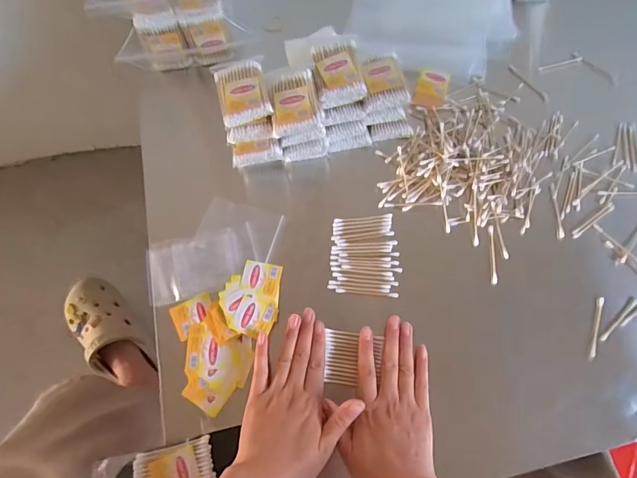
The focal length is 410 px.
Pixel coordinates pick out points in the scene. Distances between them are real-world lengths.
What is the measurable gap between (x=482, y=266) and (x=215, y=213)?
32.6 cm

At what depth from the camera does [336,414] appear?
15.96 inches

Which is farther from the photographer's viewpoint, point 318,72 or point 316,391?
point 318,72

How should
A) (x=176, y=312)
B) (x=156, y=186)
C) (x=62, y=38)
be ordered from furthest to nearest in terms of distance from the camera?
(x=62, y=38) → (x=156, y=186) → (x=176, y=312)

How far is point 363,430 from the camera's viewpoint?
1.344ft

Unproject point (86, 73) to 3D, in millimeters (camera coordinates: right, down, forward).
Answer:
(-587, -419, 1086)

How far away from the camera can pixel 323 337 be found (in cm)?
45.8

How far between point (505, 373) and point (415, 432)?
0.134 m

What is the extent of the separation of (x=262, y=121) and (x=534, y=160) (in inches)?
13.79

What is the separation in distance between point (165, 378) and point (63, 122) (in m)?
0.984

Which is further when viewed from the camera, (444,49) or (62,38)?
(62,38)

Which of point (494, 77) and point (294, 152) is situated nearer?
point (294, 152)

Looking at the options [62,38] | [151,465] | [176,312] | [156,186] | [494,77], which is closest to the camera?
[151,465]

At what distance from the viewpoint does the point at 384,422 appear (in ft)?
1.346

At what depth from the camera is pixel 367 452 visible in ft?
1.303

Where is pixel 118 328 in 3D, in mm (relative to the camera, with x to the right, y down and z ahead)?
(-382, 171, 819)

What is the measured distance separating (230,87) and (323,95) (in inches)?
4.17

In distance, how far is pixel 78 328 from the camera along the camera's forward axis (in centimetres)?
81.8

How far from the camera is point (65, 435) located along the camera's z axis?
526 mm

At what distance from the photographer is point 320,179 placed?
20.85 inches

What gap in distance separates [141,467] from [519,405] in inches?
15.72

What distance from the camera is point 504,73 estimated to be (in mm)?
594

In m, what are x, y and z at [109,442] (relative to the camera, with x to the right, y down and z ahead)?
(-0.270, 0.263, 0.553)
